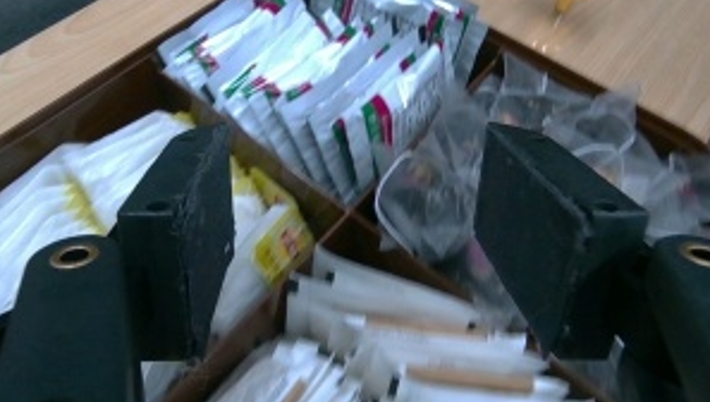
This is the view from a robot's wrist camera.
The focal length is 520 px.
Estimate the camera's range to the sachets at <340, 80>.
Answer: 23.6 centimetres.
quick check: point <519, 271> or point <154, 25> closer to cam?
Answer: Point <519, 271>.
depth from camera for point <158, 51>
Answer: 24.3 centimetres.
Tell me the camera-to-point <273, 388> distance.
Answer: 17.9 centimetres.
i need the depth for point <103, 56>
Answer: 32.1 centimetres.
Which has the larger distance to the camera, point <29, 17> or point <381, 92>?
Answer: Point <29, 17>.
